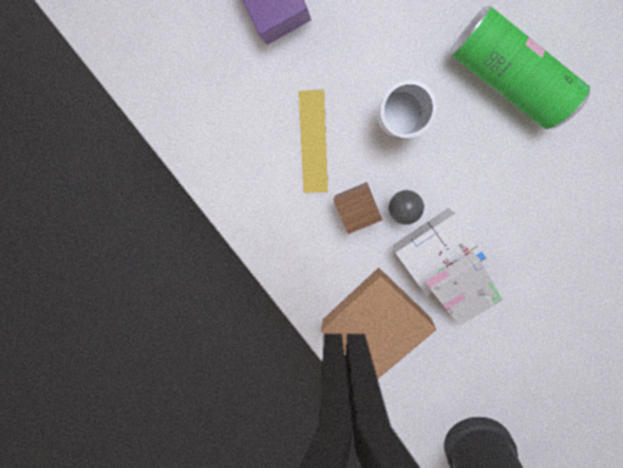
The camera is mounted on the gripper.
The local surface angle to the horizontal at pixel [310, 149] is 0 deg.
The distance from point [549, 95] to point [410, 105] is 13 centimetres.
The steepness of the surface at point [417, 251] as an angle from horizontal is 0 deg.
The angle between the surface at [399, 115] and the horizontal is 0 deg.
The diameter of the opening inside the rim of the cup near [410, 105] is 5 centimetres.
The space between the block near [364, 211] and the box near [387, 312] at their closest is 6 centimetres.
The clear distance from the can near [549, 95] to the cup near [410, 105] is 5 centimetres.
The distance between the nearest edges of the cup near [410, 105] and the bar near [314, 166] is 6 centimetres.
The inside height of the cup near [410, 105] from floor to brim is 6 centimetres.
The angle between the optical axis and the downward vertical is 14 deg.
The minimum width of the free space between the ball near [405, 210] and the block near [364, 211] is 1 centimetre.
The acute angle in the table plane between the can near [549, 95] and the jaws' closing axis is 36 deg.
